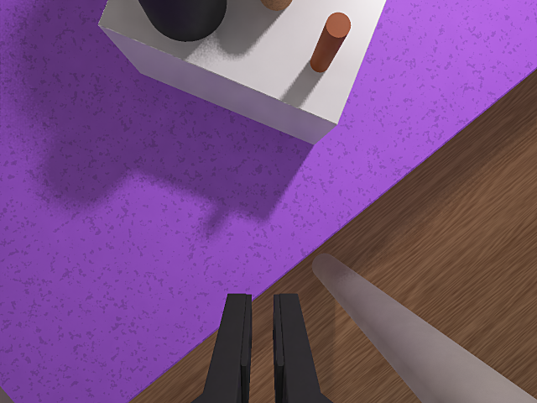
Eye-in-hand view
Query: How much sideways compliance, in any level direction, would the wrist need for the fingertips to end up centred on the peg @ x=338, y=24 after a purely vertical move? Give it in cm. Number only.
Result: 14.5
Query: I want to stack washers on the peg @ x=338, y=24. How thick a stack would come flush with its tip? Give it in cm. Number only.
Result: 4.4
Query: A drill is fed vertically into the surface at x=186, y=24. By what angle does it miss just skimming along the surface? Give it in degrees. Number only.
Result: 0
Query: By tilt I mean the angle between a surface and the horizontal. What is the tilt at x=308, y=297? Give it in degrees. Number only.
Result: 0
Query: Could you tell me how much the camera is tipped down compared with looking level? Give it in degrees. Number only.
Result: 87
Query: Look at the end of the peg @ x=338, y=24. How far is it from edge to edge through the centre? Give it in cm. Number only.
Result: 1.3
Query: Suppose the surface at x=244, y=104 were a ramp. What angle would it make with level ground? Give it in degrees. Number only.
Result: 90
